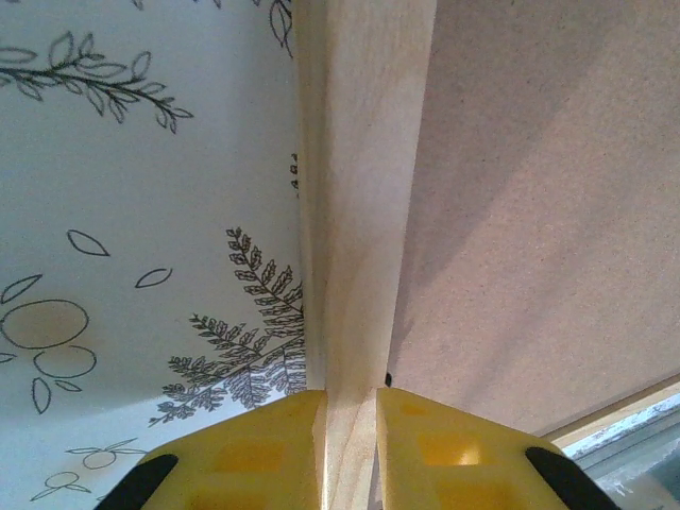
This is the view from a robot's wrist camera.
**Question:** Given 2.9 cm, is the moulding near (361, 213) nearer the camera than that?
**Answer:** no

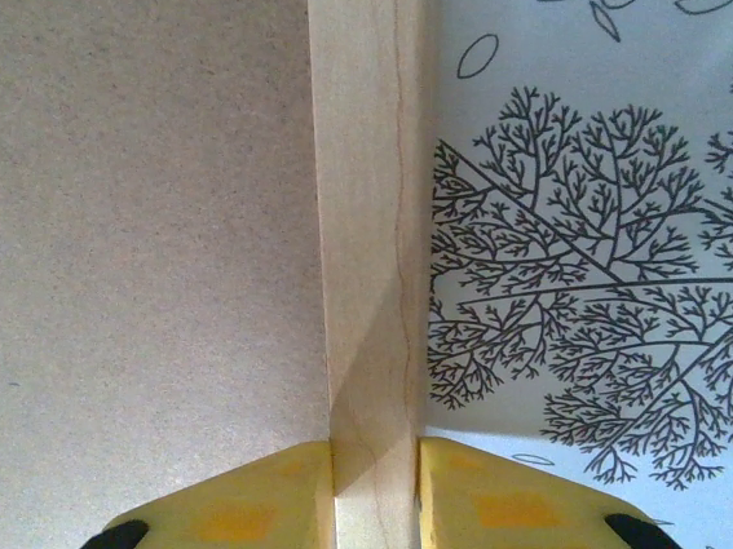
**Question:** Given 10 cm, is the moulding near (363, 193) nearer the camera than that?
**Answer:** yes

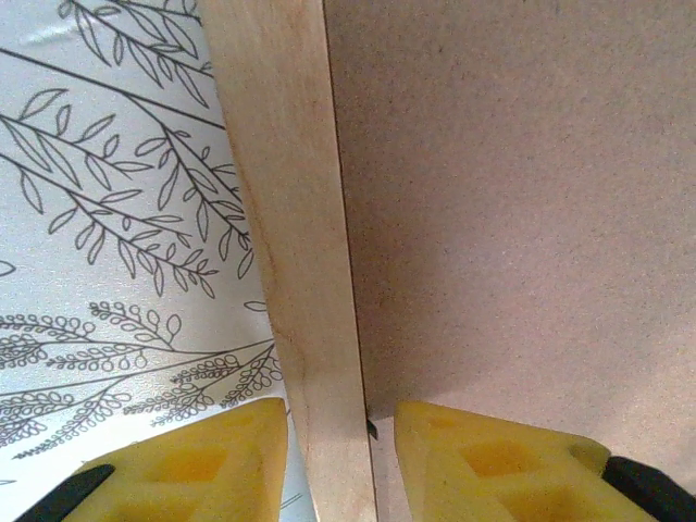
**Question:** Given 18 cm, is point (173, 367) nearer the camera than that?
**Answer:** yes

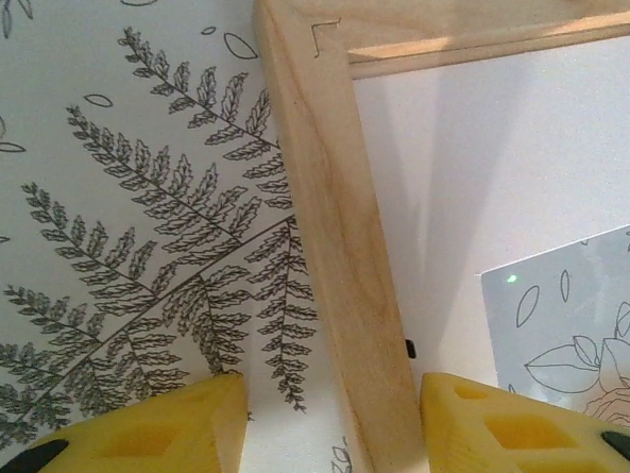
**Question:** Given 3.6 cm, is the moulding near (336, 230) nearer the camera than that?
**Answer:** no

